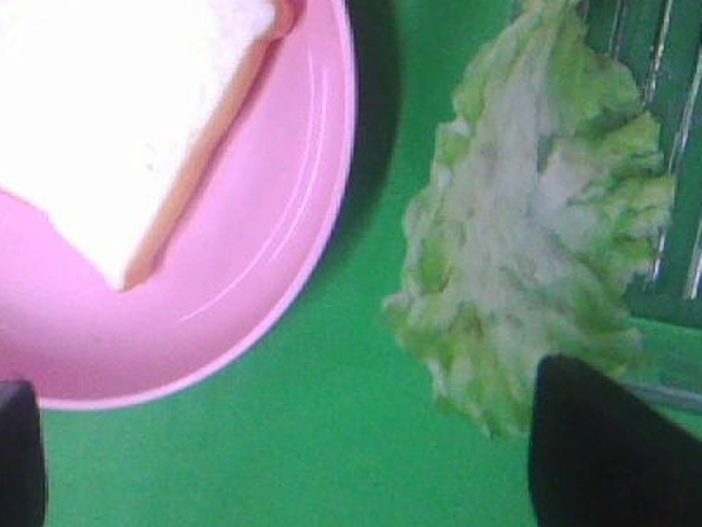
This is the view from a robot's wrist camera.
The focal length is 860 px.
Q: The pale-green lettuce leaf at (531, 255) sideways from the fingers: how far?
A: Right by 69 mm
Q: How far to go forward till I'm level with the pale-green lettuce leaf at (531, 255)?
A: Roughly 101 mm
